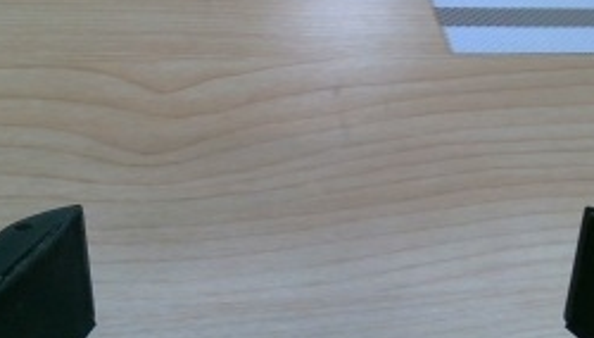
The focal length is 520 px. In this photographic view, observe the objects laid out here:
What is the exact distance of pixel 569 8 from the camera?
8.39 inches

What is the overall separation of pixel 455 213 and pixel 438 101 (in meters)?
0.044

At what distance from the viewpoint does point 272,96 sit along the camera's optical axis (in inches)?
6.68

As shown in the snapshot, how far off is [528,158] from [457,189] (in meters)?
0.029

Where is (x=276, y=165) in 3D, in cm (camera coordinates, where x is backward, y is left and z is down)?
(-15.3, 0.6, -0.1)

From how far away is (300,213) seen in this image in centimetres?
14.5

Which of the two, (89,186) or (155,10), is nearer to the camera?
(89,186)

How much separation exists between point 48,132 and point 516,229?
5.52 inches

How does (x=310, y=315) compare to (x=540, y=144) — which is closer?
(x=310, y=315)

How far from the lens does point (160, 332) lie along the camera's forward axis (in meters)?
0.121

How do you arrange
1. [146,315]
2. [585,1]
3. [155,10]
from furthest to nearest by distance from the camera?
[585,1], [155,10], [146,315]

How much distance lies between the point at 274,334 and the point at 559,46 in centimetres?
15.4

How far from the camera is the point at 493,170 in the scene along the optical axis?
0.526ft

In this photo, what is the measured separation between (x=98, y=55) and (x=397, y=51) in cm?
10.4

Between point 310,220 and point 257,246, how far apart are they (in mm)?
17

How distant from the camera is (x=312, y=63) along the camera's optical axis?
180 millimetres

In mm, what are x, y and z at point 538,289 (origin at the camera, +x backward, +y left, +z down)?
(-138, -65, 32)

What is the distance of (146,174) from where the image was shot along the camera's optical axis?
5.79 inches

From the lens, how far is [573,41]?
20.1cm

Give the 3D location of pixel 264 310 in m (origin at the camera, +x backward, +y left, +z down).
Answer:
(-0.127, 0.008, 0.035)

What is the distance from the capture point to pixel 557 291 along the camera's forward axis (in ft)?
0.453

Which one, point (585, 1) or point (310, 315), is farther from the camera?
point (585, 1)

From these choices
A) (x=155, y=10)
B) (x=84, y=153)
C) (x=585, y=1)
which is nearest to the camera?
(x=84, y=153)
